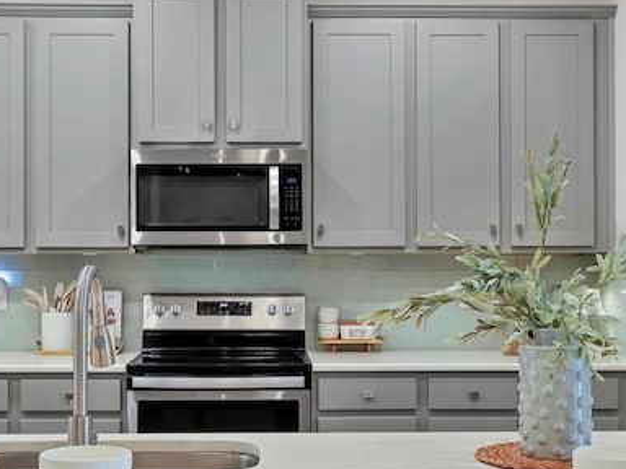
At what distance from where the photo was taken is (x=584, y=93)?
405cm

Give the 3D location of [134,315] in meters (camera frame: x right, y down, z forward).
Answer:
(-0.77, 0.35, 4.24)

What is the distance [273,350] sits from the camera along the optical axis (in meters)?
4.15

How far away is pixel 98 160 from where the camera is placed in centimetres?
394

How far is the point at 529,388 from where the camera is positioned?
1911mm

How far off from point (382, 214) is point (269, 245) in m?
0.47

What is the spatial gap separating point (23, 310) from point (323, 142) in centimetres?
150

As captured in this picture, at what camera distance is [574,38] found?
406cm

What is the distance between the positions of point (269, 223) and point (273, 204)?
79mm

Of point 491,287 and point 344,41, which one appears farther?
point 344,41

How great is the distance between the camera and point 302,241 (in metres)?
3.94

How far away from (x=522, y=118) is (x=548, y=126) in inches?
4.4

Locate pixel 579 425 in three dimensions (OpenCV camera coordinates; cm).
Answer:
(51, 36, 189)

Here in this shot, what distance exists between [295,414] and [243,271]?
824mm

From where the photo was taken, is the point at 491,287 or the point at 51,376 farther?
the point at 51,376

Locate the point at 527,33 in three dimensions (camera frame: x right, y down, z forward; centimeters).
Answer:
(88, -82, 405)

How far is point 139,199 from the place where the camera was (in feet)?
12.8

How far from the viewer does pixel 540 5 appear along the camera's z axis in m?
4.01

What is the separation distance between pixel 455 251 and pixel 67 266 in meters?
1.68

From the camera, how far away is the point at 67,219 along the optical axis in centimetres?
393
